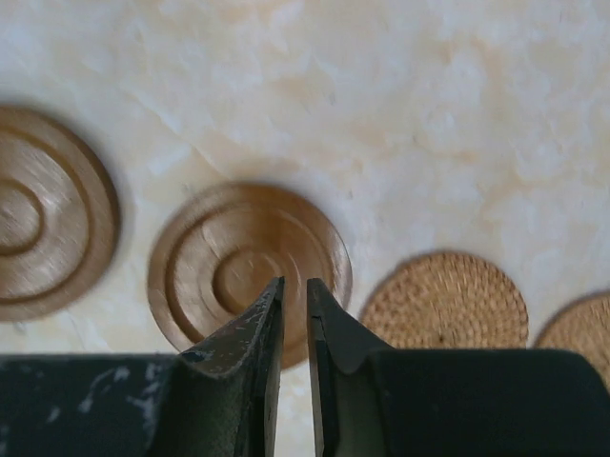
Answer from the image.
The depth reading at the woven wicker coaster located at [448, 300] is 0.219 m.
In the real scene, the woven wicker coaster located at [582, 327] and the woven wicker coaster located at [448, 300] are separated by 0.093 m, point to point.
